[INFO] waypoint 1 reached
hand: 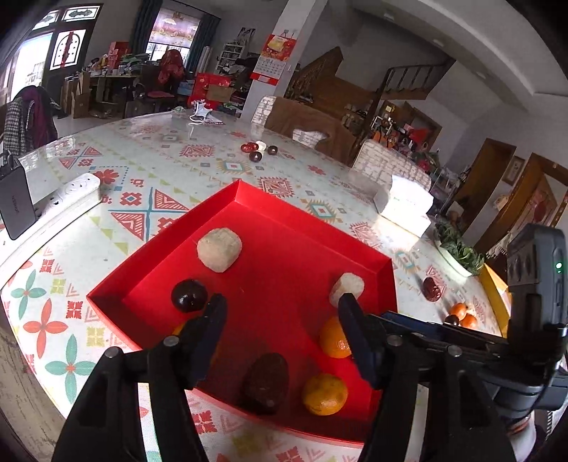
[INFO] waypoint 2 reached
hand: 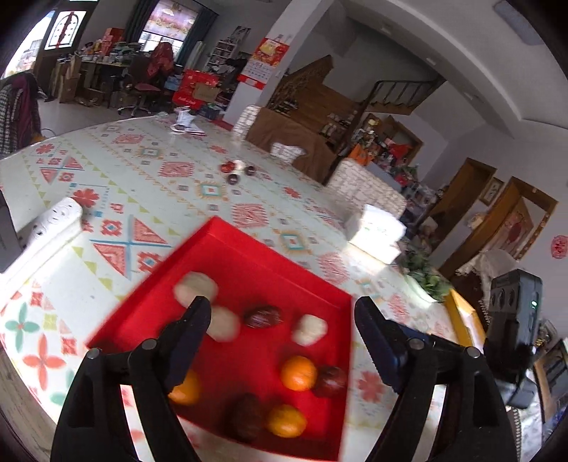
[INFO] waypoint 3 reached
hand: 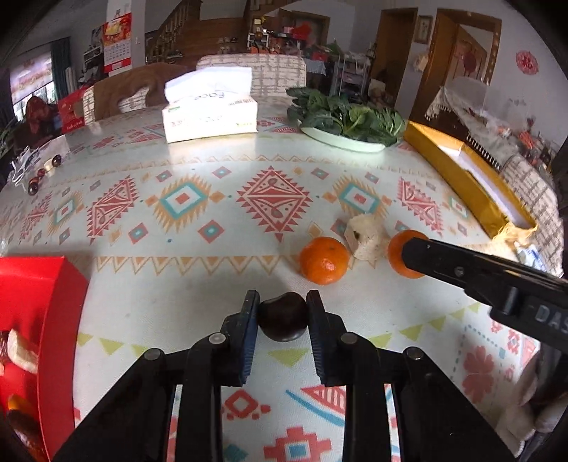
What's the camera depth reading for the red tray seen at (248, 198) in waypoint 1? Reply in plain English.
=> The camera is 28.9 centimetres from the red tray seen at (248, 198) in waypoint 1.
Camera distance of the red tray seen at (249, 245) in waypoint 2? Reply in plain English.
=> It's 29.8 centimetres away.
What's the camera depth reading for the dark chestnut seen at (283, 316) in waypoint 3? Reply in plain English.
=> It's roughly 11.1 centimetres from the lens.
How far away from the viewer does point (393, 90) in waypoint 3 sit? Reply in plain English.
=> The depth is 236.1 centimetres.
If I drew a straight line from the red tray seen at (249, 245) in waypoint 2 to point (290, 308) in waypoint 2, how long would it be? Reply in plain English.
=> Best guess: 10.2 centimetres.
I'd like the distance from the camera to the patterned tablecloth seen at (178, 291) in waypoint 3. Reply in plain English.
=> That's 13.6 centimetres.
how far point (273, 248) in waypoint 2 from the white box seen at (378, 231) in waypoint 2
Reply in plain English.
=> Looks like 29.2 centimetres.
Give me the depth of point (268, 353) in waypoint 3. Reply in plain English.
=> Close to 11.8 centimetres.
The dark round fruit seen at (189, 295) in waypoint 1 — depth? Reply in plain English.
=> The camera is 14.7 centimetres from the dark round fruit seen at (189, 295) in waypoint 1.
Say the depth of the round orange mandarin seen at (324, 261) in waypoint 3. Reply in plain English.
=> I'd say 13.4 centimetres.
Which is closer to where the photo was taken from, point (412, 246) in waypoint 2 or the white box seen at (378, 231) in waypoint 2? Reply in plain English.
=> It looks like the white box seen at (378, 231) in waypoint 2 is nearer.
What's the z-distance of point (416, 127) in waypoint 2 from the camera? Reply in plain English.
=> About 373.2 centimetres from the camera.
